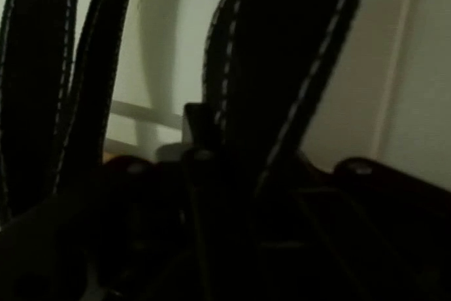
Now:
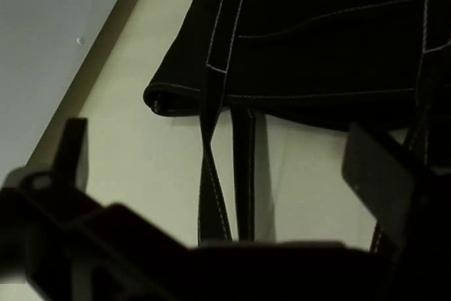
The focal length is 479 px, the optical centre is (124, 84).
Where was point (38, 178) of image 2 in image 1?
on the gripper
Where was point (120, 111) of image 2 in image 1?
out of view
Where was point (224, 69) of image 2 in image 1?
out of view
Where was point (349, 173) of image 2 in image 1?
on the gripper
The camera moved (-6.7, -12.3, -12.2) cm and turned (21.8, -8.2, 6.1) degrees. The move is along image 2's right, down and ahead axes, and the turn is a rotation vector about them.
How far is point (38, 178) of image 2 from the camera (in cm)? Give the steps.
In image 1: it moves with the camera, so can't triangulate
Depth ≈ 11.4 cm
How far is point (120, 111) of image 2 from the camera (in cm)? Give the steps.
In image 1: out of view, so can't triangulate
Depth ≈ 74.8 cm
